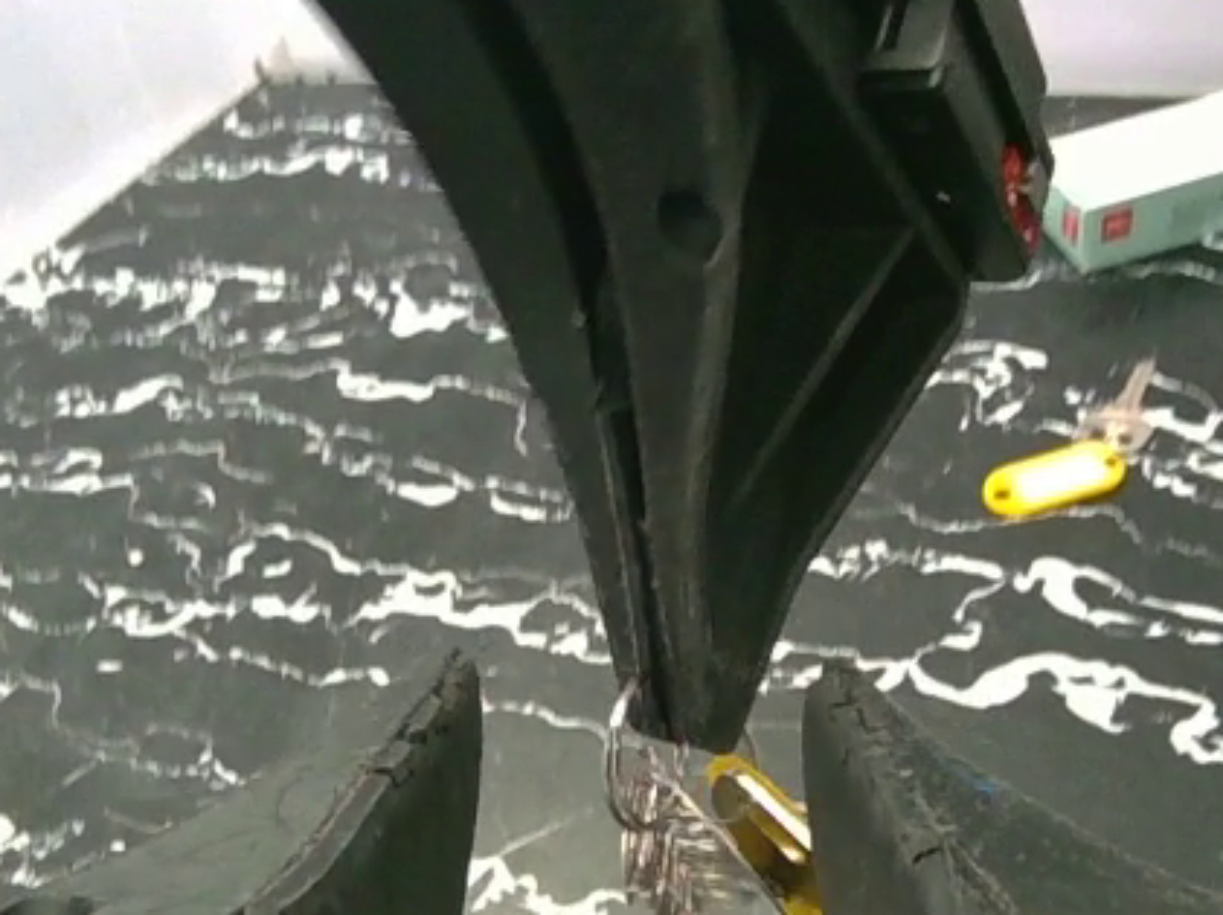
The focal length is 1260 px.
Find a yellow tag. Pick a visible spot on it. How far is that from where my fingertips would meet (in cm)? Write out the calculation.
Where the fingertips would meet: at (636, 676), depth ≈ 14.9 cm
Yellow tag: at (1061, 477), depth ≈ 43.2 cm
Ahead = object depth − fingertip depth = 43.2 − 14.9 = 28.3 cm
Right of the fingertips ≈ 14.2 cm
Down from the fingertips ≈ -3.4 cm
Distance = √(ahead² + right² + down²) = √(28.3² + 14.2² + (-3.4)²) = 31.8 cm
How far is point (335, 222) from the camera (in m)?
0.686
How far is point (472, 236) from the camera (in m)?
0.157
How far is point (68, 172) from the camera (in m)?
0.759
